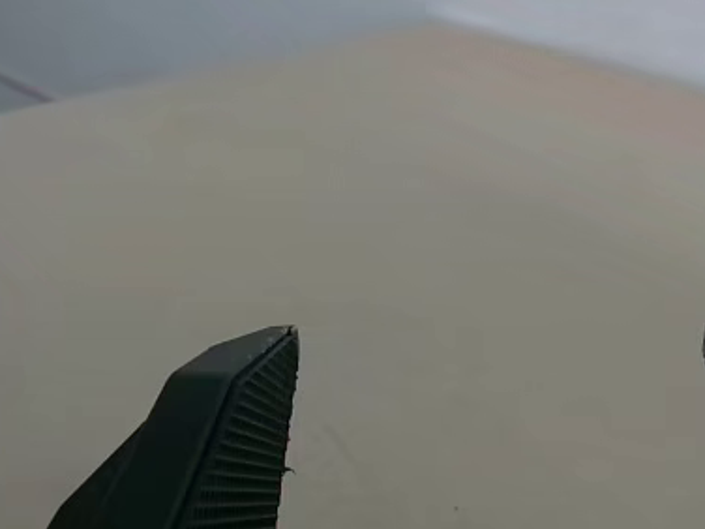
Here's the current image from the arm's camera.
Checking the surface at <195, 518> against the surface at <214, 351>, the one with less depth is the surface at <195, 518>.
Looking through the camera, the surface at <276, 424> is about 4 inches away.
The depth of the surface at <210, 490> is 3 inches.
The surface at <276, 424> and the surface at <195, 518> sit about 1 inch from each other.
